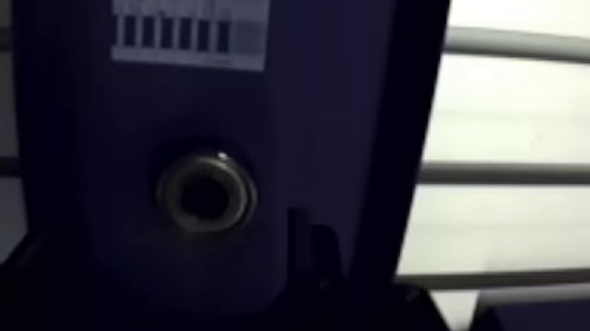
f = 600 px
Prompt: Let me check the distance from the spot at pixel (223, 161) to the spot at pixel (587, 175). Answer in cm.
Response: 14.5cm.

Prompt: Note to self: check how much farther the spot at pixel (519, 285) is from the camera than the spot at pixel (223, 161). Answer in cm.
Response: 4.8cm.

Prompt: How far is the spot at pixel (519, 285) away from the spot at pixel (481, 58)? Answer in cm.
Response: 10.6cm.

